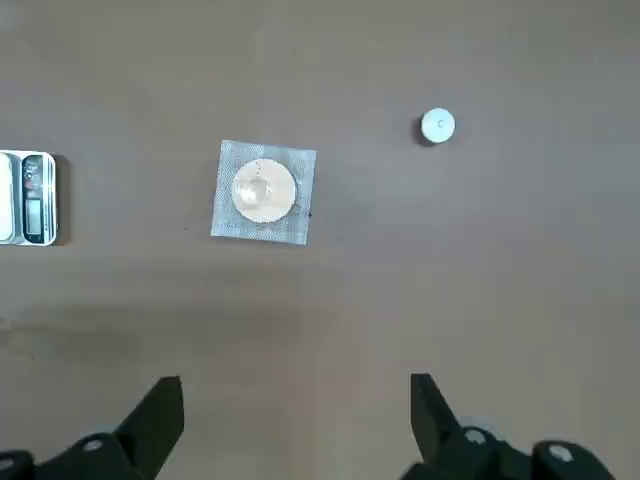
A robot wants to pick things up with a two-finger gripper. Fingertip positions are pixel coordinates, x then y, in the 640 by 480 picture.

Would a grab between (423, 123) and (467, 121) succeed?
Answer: No

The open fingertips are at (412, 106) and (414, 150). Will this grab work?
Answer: No

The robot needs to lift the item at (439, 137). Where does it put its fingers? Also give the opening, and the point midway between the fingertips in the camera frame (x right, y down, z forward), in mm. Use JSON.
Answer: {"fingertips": [[420, 110], [445, 146]], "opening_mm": 71, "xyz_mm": [181, -182, 623]}

